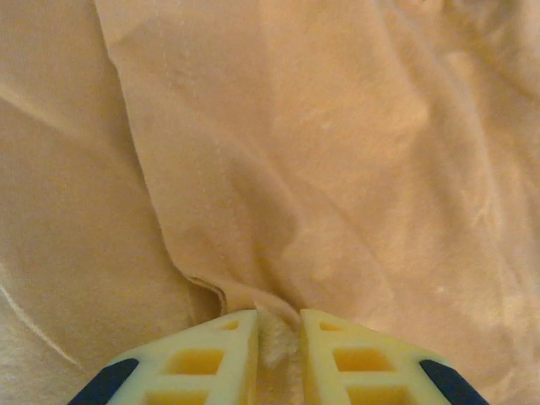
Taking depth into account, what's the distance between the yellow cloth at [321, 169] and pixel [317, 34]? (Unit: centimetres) Approx. 5.1 cm.
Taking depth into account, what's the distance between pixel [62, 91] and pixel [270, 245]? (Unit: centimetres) Approx. 7.7 cm.
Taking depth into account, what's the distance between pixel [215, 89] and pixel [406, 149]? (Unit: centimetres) Approx. 7.3 cm.
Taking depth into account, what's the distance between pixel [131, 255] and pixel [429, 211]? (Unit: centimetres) Approx. 10.5 cm.
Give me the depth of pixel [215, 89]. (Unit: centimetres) Approx. 11.0 cm.
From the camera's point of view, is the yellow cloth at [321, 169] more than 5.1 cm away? Yep.
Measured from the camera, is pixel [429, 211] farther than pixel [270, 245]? Yep.
